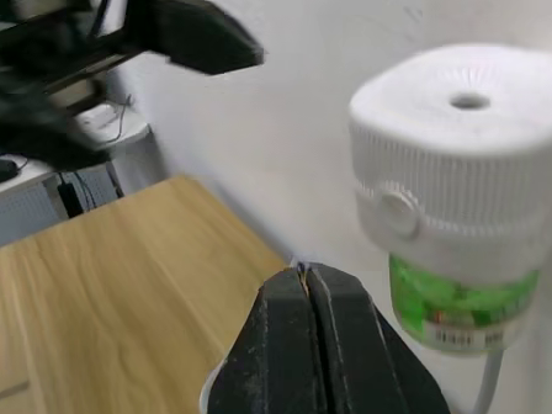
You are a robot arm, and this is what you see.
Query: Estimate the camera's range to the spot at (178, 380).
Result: Roughly 37.5 centimeters
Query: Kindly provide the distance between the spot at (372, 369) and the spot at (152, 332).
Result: Roughly 39.1 centimeters
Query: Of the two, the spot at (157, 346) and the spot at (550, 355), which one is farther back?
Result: The spot at (157, 346)
